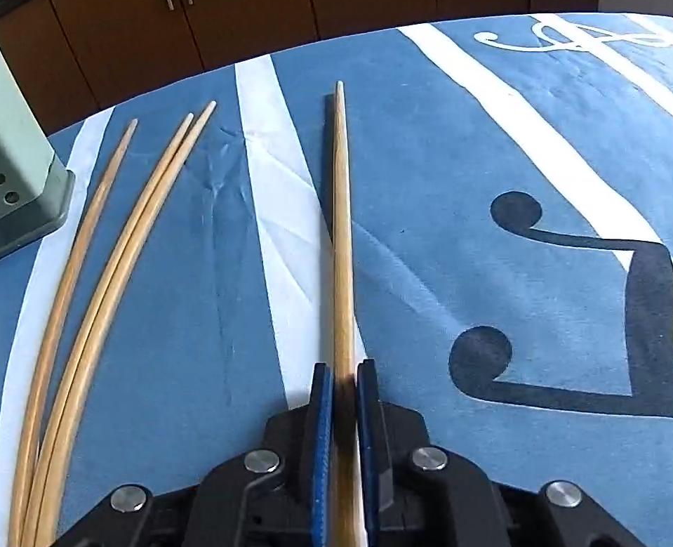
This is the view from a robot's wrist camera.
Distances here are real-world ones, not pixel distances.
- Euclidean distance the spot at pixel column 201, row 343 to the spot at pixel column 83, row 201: 0.140 meters
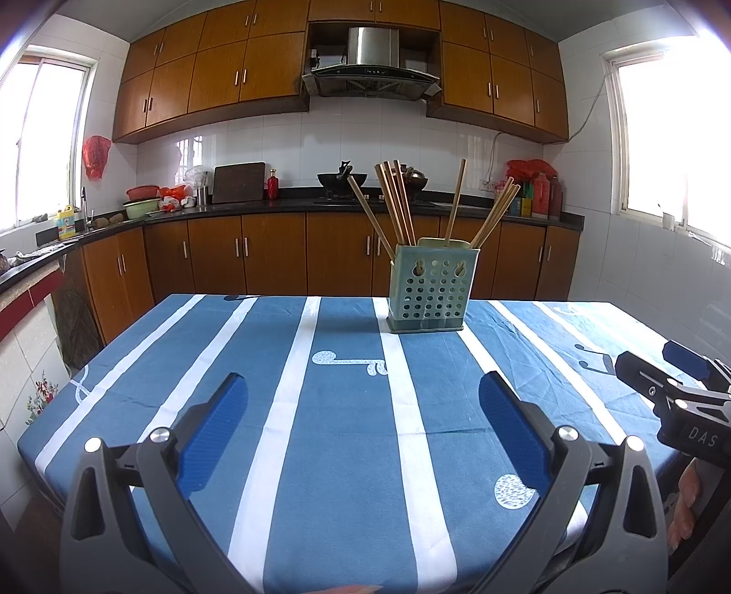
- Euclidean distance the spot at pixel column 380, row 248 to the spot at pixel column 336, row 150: 0.889 meters
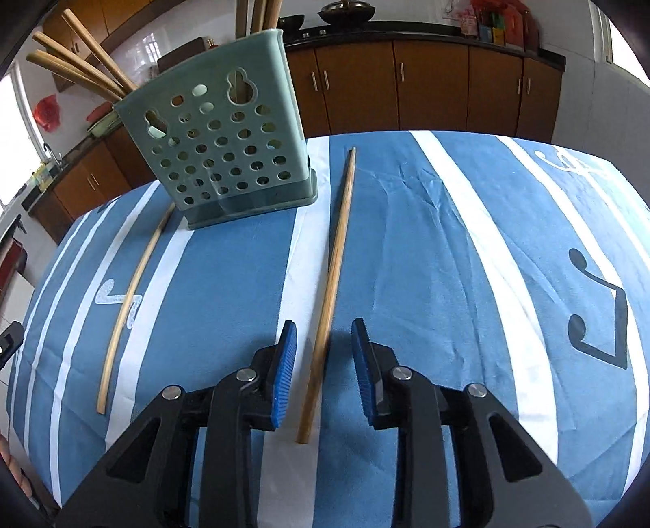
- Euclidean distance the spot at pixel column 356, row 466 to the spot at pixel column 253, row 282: 0.127 meters
